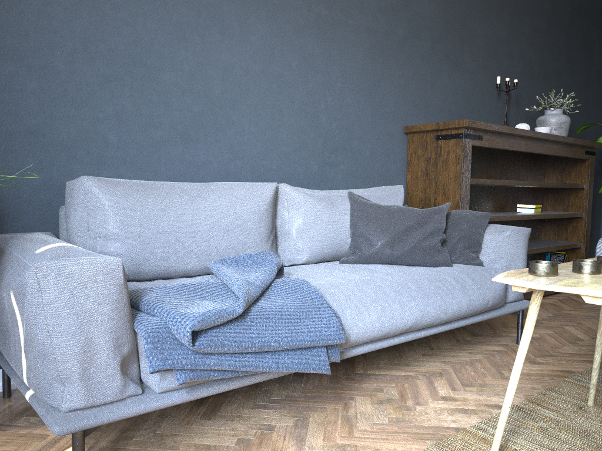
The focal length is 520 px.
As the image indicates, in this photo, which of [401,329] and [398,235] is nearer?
[401,329]

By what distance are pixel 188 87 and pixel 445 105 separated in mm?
1943

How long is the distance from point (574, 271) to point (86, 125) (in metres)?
1.80

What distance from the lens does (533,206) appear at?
12.8 feet

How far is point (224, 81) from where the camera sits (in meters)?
2.45

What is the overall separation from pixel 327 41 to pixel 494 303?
162 centimetres

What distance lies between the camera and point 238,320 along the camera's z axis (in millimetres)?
1463

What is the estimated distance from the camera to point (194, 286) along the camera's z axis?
1.61 m

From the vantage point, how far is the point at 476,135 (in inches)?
121

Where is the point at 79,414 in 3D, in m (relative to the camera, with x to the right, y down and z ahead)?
(-0.52, 0.43, 1.23)

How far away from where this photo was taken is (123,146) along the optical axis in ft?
7.10

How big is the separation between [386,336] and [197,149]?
120 cm

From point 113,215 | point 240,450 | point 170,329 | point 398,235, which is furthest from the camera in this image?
point 398,235

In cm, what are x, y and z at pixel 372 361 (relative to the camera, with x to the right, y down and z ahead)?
(32, 57, 233)

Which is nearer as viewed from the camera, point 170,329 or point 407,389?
point 170,329

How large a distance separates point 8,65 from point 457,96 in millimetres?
2790

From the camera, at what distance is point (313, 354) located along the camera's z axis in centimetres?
155

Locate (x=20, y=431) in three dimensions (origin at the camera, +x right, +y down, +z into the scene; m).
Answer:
(-0.87, 0.61, 1.62)

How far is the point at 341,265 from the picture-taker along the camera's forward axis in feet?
7.83

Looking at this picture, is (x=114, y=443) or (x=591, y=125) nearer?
(x=114, y=443)

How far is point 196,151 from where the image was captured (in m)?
2.38

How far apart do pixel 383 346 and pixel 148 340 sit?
0.90m

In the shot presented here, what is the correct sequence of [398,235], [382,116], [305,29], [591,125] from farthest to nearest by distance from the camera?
[591,125] → [382,116] → [305,29] → [398,235]
